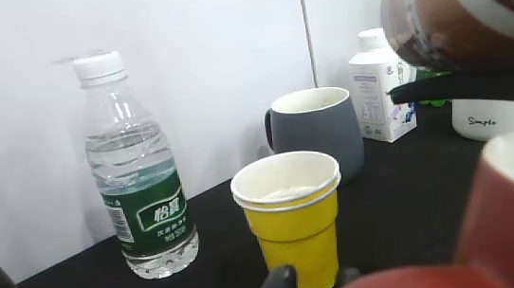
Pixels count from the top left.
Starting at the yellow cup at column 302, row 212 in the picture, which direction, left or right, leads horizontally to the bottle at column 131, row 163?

left

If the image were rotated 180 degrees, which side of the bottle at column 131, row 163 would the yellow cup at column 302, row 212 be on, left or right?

left

